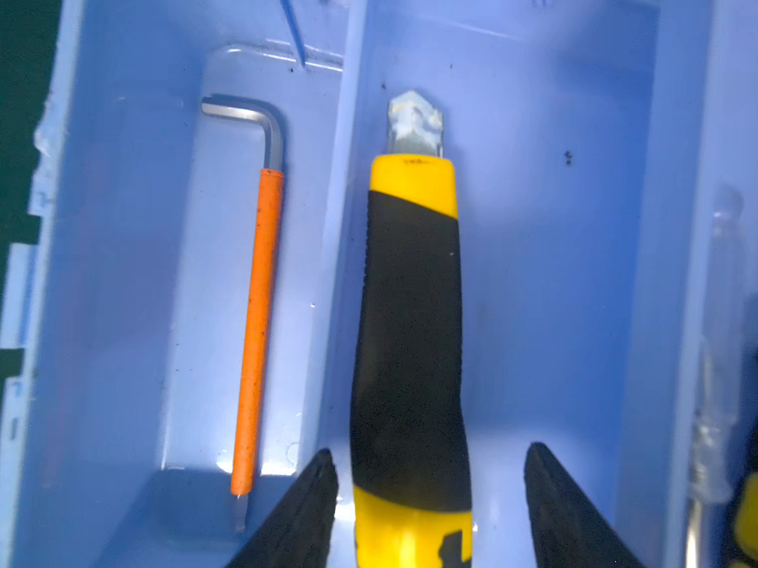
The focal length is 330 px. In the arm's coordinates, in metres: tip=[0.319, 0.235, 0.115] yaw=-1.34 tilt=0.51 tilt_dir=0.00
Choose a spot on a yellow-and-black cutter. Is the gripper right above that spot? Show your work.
Yellow-and-black cutter: pixel (410, 335)
Spot straight below the gripper: (417, 463)
Gap right in the image ≈ -0.001 m
Gap up in the image ≈ 0.035 m
Image right, in the arm's axes = (cos(yaw), sin(yaw)) = (cos(-1.34), sin(-1.34)) = (0.229, -0.973)
Image up, in the arm's axes = (-sin(yaw), cos(yaw)) = (0.973, 0.229)
Move = gap right × image right + gap up × image up = -0.001 × (0.229, -0.973) + 0.035 × (0.973, 0.229) = (0.034, 0.009) m
Goal = tip + move = (0.319, 0.235) + (0.034, 0.009) = (0.353, 0.244) m
Length of the move = √(0.034² + 0.009²) = 0.035 m
Lined up (within 0.02 m)? 0.035 ≥ 0.02, so no
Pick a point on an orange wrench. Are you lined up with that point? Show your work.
Orange wrench: pixel (257, 319)
Spot straight below the gripper: (417, 463)
Gap right in the image ≈ -0.073 m
Gap up in the image ≈ 0.036 m
Image right, in the arm's axes = (cos(yaw), sin(yaw)) = (cos(-1.34), sin(-1.34)) = (0.229, -0.973)
Image up, in the arm's axes = (-sin(yaw), cos(yaw)) = (0.973, 0.229)
Move = gap right × image right + gap up × image up = -0.073 × (0.229, -0.973) + 0.036 × (0.973, 0.229) = (0.018, 0.079) m
Goal = tip + move = (0.319, 0.235) + (0.018, 0.079) = (0.337, 0.314) m
Length of the move = √(0.018² + 0.079²) = 0.081 m
Lined up (within 0.02 m)? 0.081 ≥ 0.02, so no
